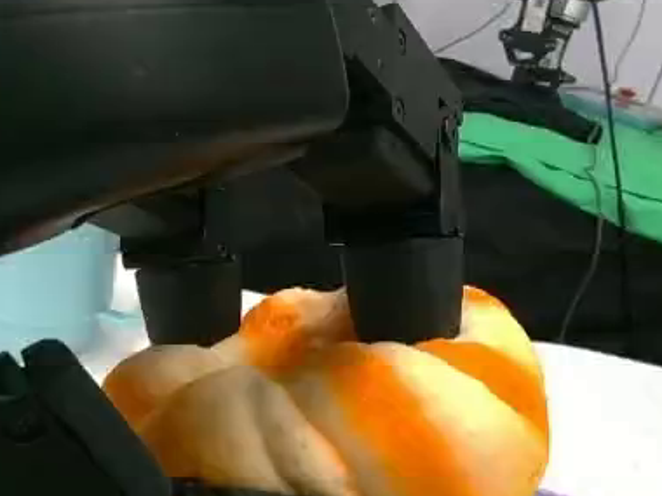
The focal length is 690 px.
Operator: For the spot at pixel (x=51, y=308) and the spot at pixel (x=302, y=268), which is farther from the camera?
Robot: The spot at pixel (x=302, y=268).
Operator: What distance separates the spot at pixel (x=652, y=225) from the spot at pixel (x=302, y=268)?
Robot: ~14 inches.
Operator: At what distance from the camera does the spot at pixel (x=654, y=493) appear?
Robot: ~14 inches.
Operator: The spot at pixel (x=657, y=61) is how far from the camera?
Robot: ~74 inches.
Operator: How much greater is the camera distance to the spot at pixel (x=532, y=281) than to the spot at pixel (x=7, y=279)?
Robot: ~15 inches.
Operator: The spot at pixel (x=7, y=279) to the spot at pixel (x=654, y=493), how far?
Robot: ~14 inches.
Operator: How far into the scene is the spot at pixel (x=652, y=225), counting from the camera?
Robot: ~27 inches.
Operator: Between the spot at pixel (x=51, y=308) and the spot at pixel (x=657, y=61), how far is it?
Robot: ~76 inches.
